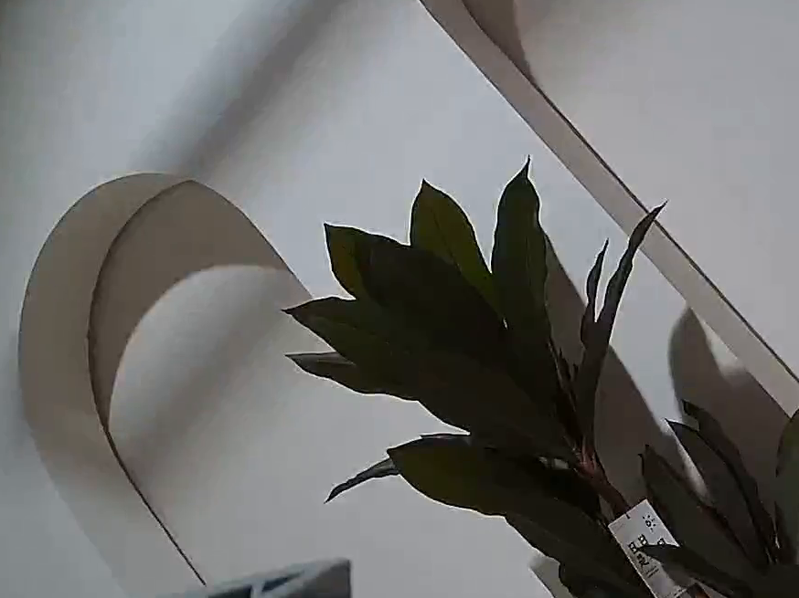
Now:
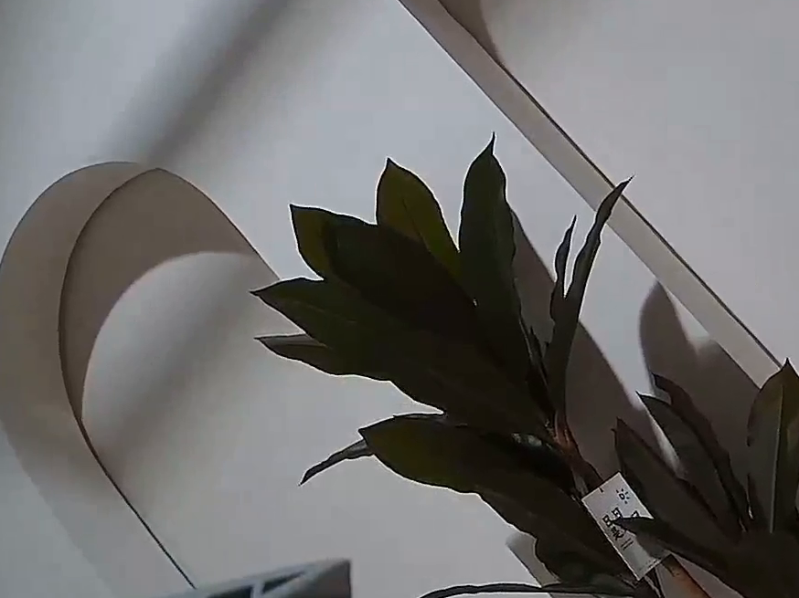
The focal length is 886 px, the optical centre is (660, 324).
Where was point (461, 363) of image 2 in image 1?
[489, 385]
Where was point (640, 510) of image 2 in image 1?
[666, 538]
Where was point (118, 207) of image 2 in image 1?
[150, 219]
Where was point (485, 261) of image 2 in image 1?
[517, 284]
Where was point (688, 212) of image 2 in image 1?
[721, 239]
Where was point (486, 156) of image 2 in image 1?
[521, 179]
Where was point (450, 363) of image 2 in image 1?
[478, 385]
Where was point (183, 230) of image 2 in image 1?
[215, 243]
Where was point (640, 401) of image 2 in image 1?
[668, 427]
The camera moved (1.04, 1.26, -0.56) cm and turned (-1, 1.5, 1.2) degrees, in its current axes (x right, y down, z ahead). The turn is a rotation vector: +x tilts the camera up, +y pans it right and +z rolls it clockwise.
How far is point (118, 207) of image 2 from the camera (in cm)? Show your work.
In image 1: (150, 219)
Lens distortion: too large to triangulate
Depth ~ 178.5 cm
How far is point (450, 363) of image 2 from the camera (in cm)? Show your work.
In image 1: (478, 385)
Lens distortion: small
With the camera's turn undone = (478, 385) rotated by (1, -1.5, -1.2) degrees = (455, 374)
Parallax in y = 374 - 363 = 11 px
Pixels from centre = 374 - 324 = 50 px
Depth = (focal length * move down - pixels from centre * move ahead) / parallax = (886 * 1.26 - 50 * (-0.56)) / 11 = (1116.36 - (-28)) / 11 = 1144.36 / 11 = 104.0 cm
